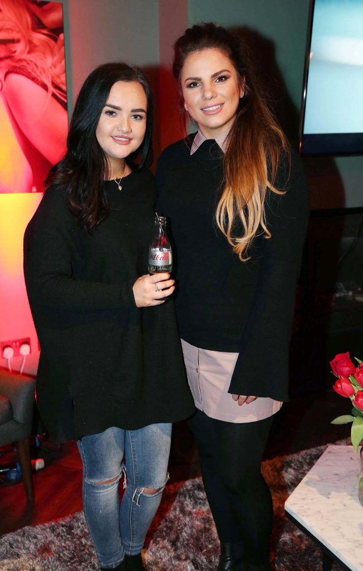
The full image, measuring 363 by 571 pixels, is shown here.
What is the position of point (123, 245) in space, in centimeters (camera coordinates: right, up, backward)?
(-15, 11, -142)

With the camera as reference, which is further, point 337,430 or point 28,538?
point 337,430

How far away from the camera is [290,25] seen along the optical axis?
9.11ft

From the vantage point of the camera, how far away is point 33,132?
104 inches

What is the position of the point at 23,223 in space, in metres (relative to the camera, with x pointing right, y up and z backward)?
(-0.80, 0.32, -2.73)

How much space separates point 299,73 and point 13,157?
155 cm

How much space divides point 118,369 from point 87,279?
26 centimetres

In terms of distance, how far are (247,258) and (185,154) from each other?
0.38 m

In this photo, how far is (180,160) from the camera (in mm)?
1599

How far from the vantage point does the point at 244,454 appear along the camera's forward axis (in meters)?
1.49

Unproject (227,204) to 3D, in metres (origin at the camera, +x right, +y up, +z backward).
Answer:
(0.12, 0.21, -1.40)

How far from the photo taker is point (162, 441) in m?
1.57

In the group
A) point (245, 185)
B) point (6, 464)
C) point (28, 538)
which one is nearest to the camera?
point (245, 185)

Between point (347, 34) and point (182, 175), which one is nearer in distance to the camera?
point (182, 175)

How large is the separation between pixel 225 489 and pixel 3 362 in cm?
164

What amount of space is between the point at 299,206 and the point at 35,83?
1.73 meters

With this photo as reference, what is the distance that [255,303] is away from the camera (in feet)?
4.71

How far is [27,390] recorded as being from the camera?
2.32 m

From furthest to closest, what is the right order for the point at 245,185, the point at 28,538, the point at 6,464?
1. the point at 6,464
2. the point at 28,538
3. the point at 245,185

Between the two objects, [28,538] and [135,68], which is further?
[28,538]

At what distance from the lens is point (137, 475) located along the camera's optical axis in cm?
157

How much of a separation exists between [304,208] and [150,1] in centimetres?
190

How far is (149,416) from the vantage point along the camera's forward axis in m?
1.51
